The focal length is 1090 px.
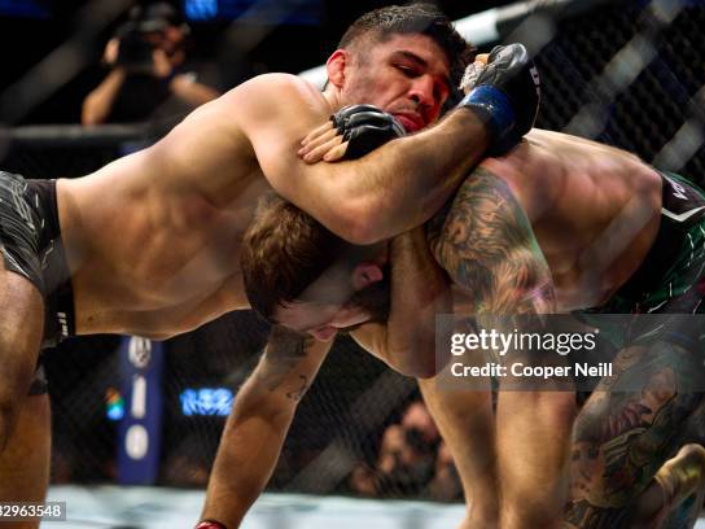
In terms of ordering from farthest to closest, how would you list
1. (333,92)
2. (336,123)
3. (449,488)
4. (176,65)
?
(449,488) → (176,65) → (333,92) → (336,123)

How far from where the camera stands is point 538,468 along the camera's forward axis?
138cm

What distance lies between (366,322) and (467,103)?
15.5 inches

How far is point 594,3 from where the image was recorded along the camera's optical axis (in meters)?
2.42

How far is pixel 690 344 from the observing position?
1688 mm

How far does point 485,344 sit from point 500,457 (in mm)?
151

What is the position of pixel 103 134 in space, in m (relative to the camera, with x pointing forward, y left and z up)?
(3.62, 0.82, 0.43)

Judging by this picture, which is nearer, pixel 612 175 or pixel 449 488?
pixel 612 175

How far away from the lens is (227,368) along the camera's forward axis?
4.04 meters

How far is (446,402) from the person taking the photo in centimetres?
213

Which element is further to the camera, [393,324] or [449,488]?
[449,488]

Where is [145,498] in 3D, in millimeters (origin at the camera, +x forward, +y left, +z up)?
(3650, 689, -780)

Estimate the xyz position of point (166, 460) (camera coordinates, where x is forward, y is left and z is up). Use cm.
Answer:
(402, 68, -72)

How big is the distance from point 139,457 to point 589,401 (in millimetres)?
2661

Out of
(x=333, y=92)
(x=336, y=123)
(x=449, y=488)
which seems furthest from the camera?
(x=449, y=488)

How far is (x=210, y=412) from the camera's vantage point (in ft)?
12.9

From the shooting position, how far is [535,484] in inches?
54.5

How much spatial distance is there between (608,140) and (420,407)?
42.6 inches

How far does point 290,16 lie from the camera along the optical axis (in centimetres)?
345

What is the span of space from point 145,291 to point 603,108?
1.78m

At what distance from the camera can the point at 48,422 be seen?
202 centimetres

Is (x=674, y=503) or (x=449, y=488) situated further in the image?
(x=449, y=488)

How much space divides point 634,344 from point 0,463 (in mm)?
1124
